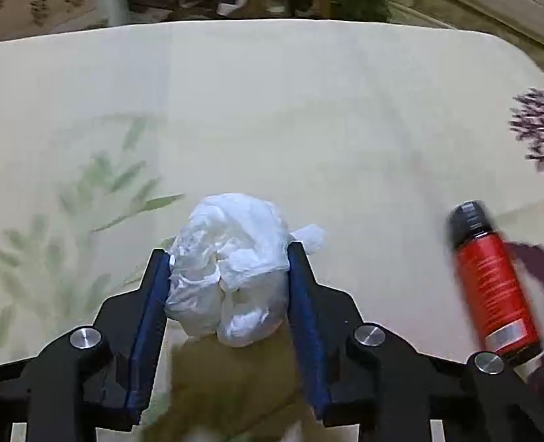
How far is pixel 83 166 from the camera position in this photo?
0.175m

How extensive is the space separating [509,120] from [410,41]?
0.100 meters

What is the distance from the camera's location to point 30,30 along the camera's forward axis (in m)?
0.677

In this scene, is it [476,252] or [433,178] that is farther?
[433,178]

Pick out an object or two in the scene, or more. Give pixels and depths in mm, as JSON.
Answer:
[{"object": "flowered tablecloth", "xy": [287, 100], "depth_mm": 217}, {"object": "crumpled white tissue", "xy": [231, 268], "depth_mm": 103}, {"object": "black cap", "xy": [470, 220], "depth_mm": 156}]

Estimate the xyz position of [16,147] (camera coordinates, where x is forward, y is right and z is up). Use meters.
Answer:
(0.177, -0.132, 0.035)

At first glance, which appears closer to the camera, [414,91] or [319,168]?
[319,168]

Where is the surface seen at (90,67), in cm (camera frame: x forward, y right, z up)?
(22.3, -11.3, 9.5)

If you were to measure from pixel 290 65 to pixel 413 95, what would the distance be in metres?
0.080

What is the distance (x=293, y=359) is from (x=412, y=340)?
45mm

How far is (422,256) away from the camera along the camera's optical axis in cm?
16.4

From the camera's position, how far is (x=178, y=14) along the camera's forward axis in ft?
4.078

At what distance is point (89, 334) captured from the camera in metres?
0.076

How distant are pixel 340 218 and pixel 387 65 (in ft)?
0.447

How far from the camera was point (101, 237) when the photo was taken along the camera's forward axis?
0.155 metres

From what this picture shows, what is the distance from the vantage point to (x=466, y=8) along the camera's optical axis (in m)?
1.205

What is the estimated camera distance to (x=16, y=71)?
0.706 ft

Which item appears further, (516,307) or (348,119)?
(348,119)
